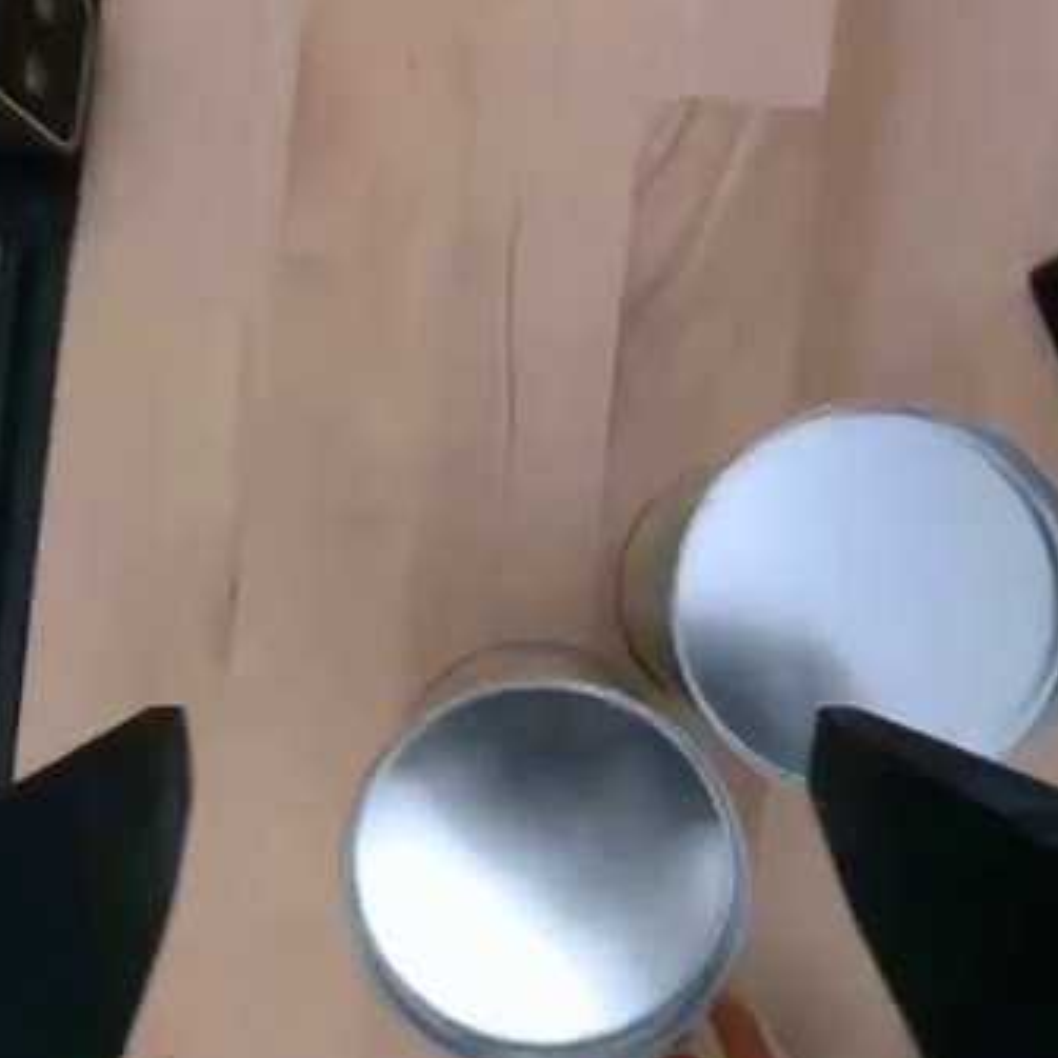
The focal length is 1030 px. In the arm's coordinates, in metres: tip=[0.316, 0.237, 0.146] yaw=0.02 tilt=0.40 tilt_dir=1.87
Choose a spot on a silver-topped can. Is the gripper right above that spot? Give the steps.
Silver-topped can: pixel (544, 854)
Going straight down, the gripper lands at: (525, 692)
Error right in the picture ~ 0.002 m
Error up in the picture ~ -0.027 m
Picture right, in the arm's axes = (cos(yaw), sin(yaw)) = (cos(0.02), sin(0.02)) = (1.000, 0.020)
Picture up, in the arm's axes = (-sin(yaw), cos(yaw)) = (-0.020, 1.000)
Move = error right * picture right + error up * picture up = 0.002 * (1.000, 0.020) + (-0.027) * (-0.020, 1.000) = (0.003, -0.027) m
New position = tip + move = (0.316, 0.237) + (0.003, -0.027) = (0.319, 0.210) m
Length of the move = sqrt(0.003**2 + (-0.027)**2) = 0.027 m
Lined up (within 0.02 m)? 0.027 >= 0.02, so no
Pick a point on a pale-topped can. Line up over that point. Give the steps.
Pale-topped can: pixel (876, 589)
Going straight down, the gripper lands at: (525, 692)
Error right in the picture ~ 0.055 m
Error up in the picture ~ 0.017 m
Picture right, in the arm's axes = (cos(yaw), sin(yaw)) = (cos(0.02), sin(0.02)) = (1.000, 0.020)
Picture up, in the arm's axes = (-sin(yaw), cos(yaw)) = (-0.020, 1.000)
Move = error right * picture right + error up * picture up = 0.055 * (1.000, 0.020) + 0.017 * (-0.020, 1.000) = (0.055, 0.018) m
New position = tip + move = (0.316, 0.237) + (0.055, 0.018) = (0.371, 0.255) m
Length of the move = sqrt(0.055**2 + 0.018**2) = 0.058 m
Lined up already (within 0.02 m)? 0.058 >= 0.02, so no
